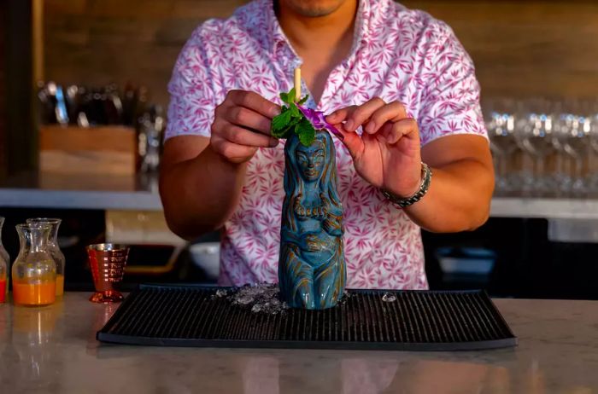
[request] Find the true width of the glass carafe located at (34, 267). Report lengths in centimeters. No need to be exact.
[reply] 5 centimeters
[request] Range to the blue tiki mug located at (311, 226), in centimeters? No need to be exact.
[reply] 164 centimeters
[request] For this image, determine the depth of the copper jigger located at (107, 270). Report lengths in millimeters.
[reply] 1706 millimeters
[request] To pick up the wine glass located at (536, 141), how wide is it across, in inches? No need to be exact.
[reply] 3 inches
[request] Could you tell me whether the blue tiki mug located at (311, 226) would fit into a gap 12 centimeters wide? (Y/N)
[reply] Y
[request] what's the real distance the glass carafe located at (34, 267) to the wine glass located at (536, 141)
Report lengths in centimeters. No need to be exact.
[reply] 154 centimeters
